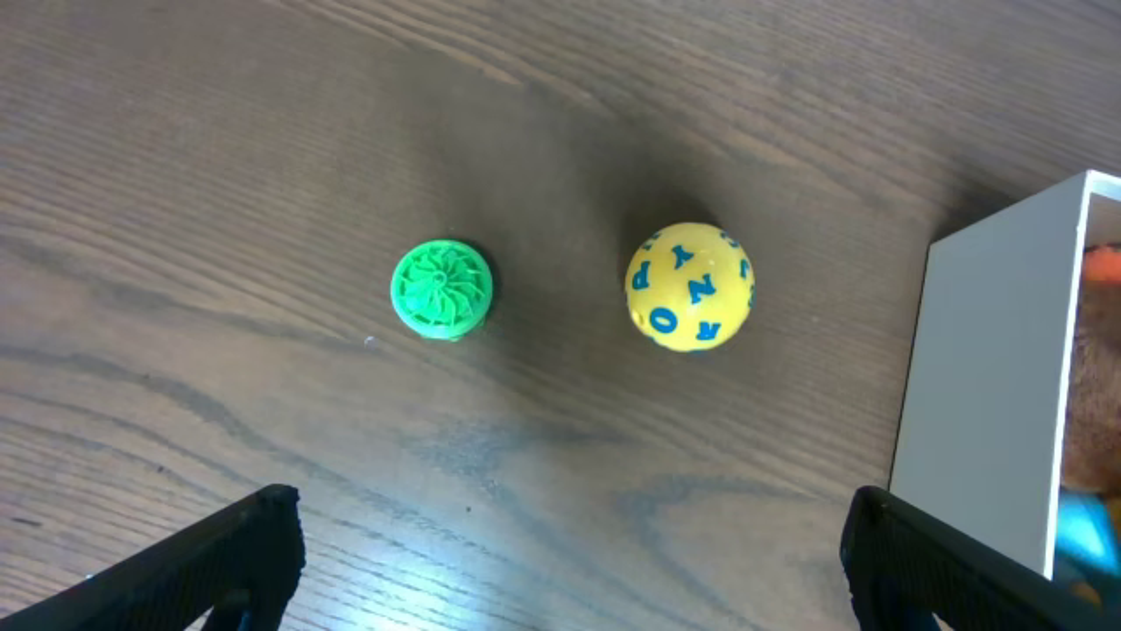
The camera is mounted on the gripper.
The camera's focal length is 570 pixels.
Tell me how wide the green ridged toy is. Round it. Answer in a sentence.
A gripper closing on the green ridged toy needs an opening of about 5 centimetres.
Find the depth of the green ridged toy. Round it. Answer in a sentence.
The depth of the green ridged toy is 29 centimetres.
Work out how far the yellow ball is from the camera's viewpoint. Round it. Answer in a sentence.
Looking through the camera, the yellow ball is about 26 centimetres away.
